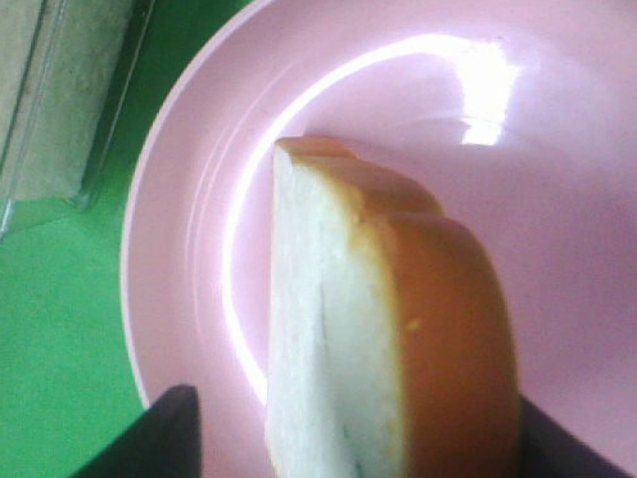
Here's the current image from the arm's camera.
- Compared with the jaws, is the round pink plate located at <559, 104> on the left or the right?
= right
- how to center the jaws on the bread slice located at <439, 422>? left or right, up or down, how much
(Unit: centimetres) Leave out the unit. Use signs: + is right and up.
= 1.4, 2.4
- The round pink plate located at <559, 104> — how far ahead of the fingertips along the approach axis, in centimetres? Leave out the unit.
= 6.9
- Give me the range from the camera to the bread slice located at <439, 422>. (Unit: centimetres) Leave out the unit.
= 8.2
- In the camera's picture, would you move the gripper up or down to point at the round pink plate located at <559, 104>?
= up
